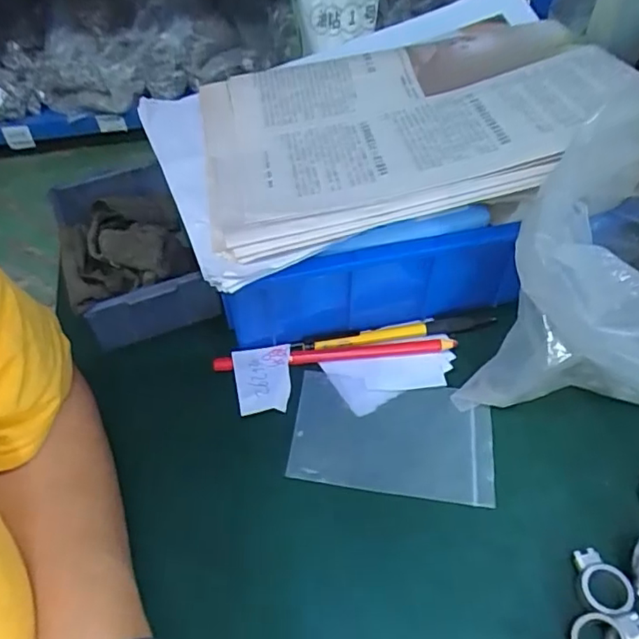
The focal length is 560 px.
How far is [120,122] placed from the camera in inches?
90.38

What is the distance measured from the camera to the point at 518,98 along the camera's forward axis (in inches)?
14.24

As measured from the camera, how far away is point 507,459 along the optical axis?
1.128ft

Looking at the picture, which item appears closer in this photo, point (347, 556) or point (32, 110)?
point (347, 556)

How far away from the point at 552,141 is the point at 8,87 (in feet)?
7.884

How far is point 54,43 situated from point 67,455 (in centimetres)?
254.6

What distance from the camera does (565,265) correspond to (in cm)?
23.7

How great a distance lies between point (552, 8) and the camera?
1289 millimetres

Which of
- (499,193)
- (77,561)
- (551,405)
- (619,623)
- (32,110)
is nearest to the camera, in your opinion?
(77,561)

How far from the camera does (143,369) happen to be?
0.396 meters

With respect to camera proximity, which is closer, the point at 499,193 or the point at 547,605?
the point at 547,605

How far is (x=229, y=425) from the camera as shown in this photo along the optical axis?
36.6 centimetres

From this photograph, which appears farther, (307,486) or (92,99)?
(92,99)

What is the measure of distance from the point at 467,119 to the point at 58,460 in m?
0.312

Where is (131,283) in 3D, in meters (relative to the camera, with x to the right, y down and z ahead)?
(-0.133, -0.026, 0.393)

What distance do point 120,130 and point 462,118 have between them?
7.444 feet

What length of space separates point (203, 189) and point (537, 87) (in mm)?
229

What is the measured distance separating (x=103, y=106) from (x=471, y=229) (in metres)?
2.349

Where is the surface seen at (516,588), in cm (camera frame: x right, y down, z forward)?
(10.5, 14.4, 29.9)

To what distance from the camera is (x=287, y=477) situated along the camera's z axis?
1.105 feet

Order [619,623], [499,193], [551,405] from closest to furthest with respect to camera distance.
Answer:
1. [619,623]
2. [499,193]
3. [551,405]

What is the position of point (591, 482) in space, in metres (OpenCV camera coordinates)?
(0.161, 0.097, 0.334)

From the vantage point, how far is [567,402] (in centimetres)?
37.0
